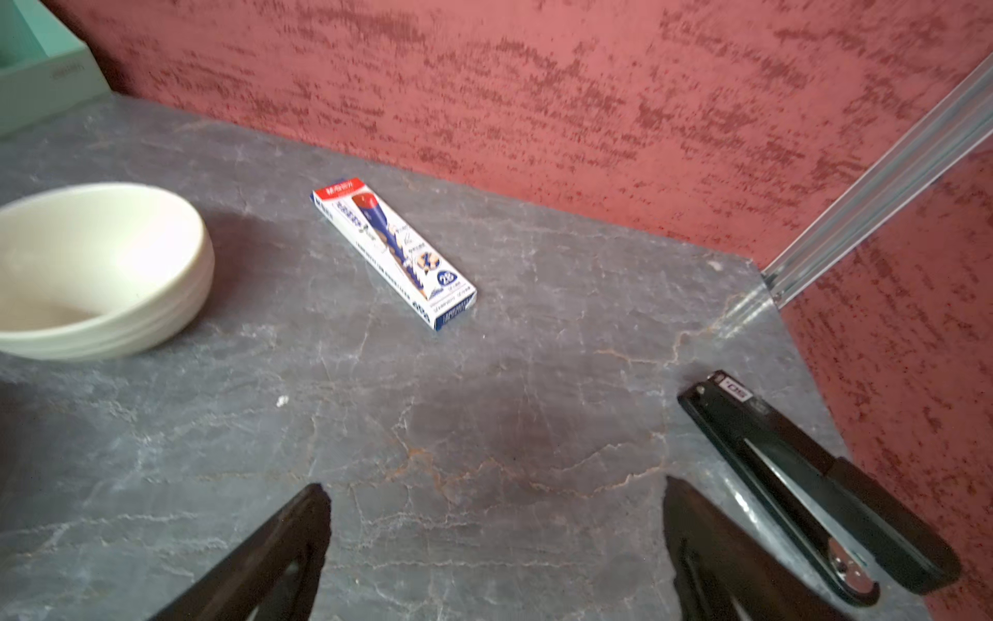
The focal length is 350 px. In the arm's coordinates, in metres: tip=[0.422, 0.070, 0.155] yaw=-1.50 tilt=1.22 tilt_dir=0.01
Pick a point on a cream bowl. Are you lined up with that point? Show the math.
Cream bowl: pixel (105, 249)
Where the gripper would land if it went straight down: (453, 579)
Gap right in the image ≈ -0.255 m
Gap up in the image ≈ 0.158 m
Image right, in the arm's axes = (cos(yaw), sin(yaw)) = (cos(-1.50), sin(-1.50)) = (0.071, -0.997)
Image up, in the arm's axes = (-sin(yaw), cos(yaw)) = (0.997, 0.071)
Move = gap right × image right + gap up × image up = -0.255 × (0.071, -0.997) + 0.158 × (0.997, 0.071) = (0.139, 0.265) m
Goal = tip + move = (0.422, 0.070) + (0.139, 0.265) = (0.561, 0.335) m
Distance to move = √(0.139² + 0.265²) = 0.299 m
Lined up (within 0.02 m)? 0.299 ≥ 0.02, so no
